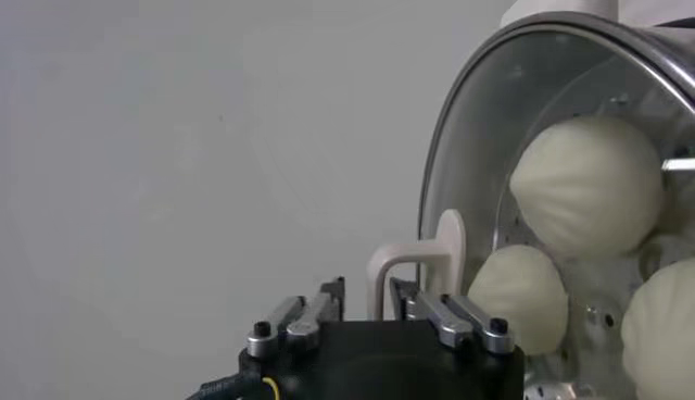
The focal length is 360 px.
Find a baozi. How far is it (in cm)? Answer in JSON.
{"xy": [584, 183], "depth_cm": 17.1}
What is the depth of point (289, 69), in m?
0.486
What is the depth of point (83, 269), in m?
0.501
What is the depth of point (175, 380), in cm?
52.2
